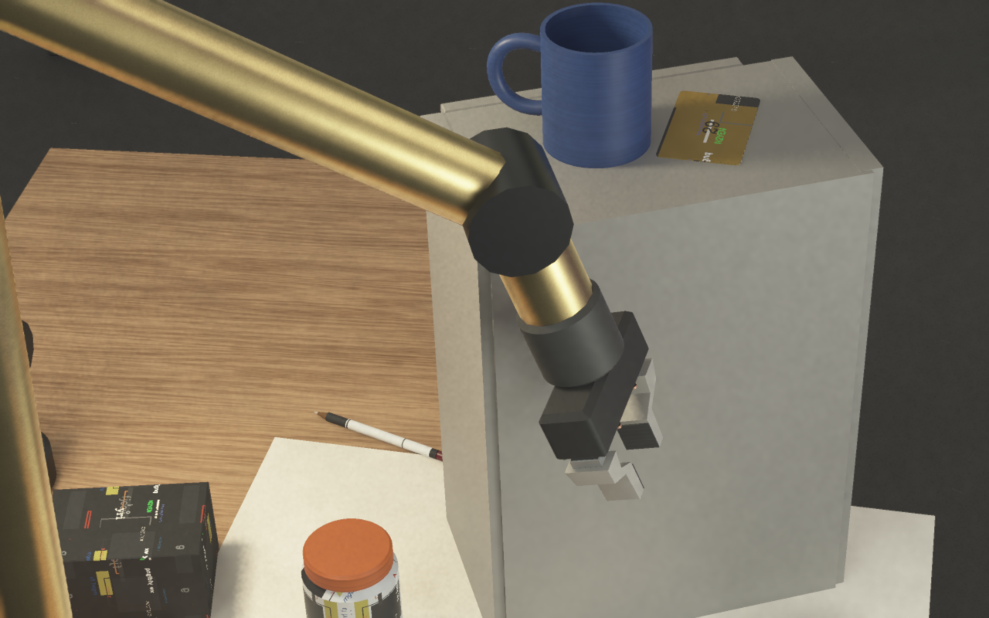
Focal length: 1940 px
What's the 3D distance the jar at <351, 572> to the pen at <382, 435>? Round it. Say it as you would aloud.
twenty-eight centimetres
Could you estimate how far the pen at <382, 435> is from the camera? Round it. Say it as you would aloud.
one hundred fifty-six centimetres
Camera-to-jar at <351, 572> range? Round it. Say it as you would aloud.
one hundred twenty-nine centimetres
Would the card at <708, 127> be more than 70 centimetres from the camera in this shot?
yes
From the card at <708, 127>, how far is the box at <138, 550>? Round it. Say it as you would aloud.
fifty centimetres
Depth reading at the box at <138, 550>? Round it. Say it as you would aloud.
one hundred thirty-seven centimetres
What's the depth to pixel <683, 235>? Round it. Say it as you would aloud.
one hundred nineteen centimetres
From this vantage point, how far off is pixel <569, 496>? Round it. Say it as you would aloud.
one hundred twenty-nine centimetres
